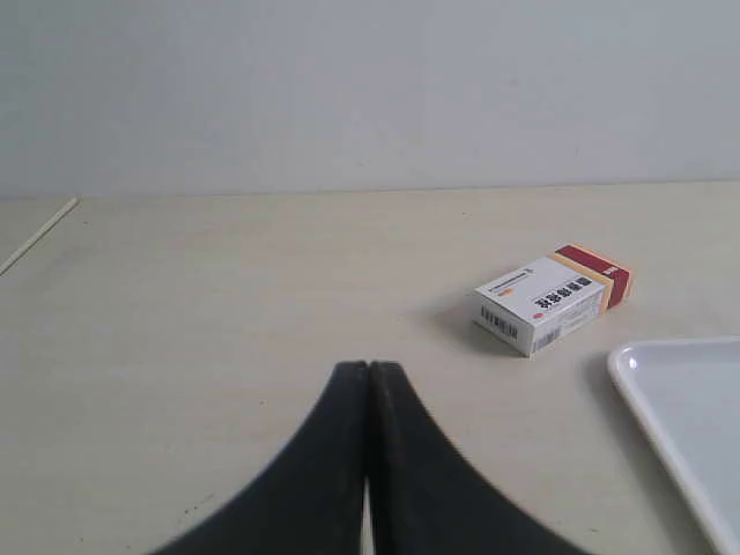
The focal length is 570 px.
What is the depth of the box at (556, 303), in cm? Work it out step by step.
Actual size: about 6.4 cm
Endpoints: (531, 261), (572, 330)
Size in the image = sqrt((572 - 531)^2 + (330 - 261)^2) = 80 px
Distance = focal length * actual size / size in the image = 570 * 6.4 / 80 = 45.6 cm
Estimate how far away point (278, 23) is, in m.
0.592
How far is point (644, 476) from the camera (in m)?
0.326
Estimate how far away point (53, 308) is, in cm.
50.3
